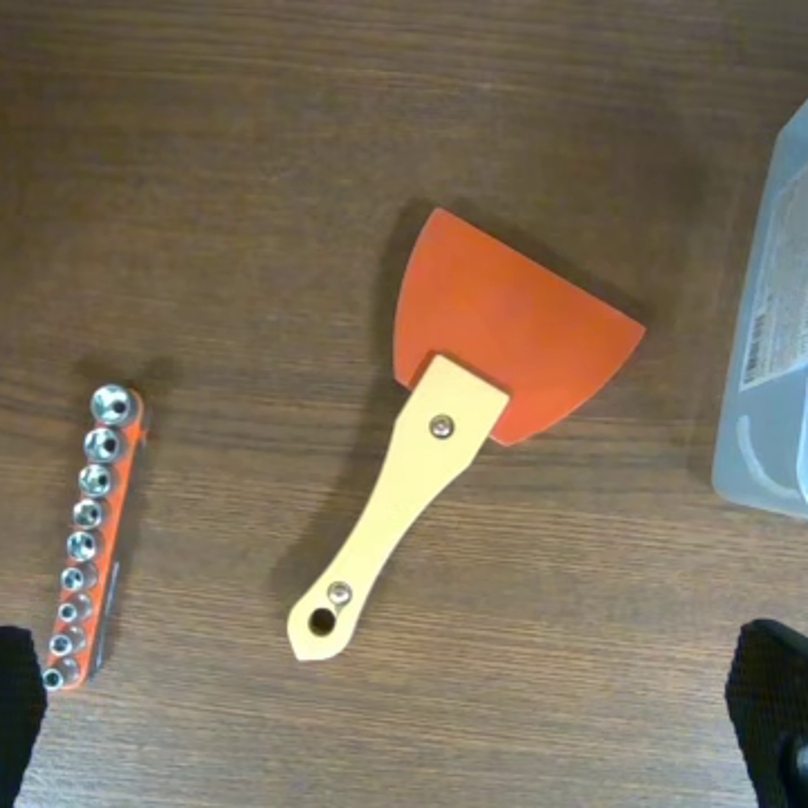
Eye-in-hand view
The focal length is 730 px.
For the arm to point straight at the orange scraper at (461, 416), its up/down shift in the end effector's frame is 5.7cm down.
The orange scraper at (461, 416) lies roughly 19.5cm from the fingertips.
